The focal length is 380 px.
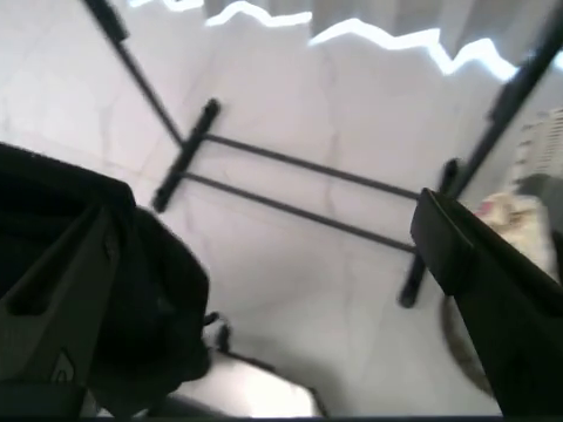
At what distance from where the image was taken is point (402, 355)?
34.16 inches

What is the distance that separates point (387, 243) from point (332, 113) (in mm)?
419

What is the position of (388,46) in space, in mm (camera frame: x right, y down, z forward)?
(320, -498, 1180)

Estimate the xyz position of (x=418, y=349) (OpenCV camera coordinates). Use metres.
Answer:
(0.299, 0.307, 0.868)

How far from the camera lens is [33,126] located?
127.3 centimetres

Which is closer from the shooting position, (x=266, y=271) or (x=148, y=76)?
(x=266, y=271)

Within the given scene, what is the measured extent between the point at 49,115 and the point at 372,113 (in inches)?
43.20

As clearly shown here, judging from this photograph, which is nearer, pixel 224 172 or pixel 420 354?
pixel 420 354

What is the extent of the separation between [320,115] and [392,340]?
64.1 centimetres

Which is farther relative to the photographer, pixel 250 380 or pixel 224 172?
pixel 224 172

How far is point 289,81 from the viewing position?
1193mm

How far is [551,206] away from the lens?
28.93 inches

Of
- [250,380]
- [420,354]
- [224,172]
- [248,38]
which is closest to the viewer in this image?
[250,380]

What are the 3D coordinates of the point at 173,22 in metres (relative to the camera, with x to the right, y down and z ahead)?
(-0.394, -0.683, 1.342)

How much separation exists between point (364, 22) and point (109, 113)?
2.854 ft

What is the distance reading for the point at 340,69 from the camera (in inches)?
46.52

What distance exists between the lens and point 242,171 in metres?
1.096

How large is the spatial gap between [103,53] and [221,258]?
93.4 centimetres

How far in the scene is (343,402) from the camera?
2.779ft

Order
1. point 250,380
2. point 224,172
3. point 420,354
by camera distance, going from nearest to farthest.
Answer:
point 250,380 < point 420,354 < point 224,172

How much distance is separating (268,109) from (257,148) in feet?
0.467

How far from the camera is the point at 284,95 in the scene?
1176 mm

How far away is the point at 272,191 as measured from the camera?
1.059 m
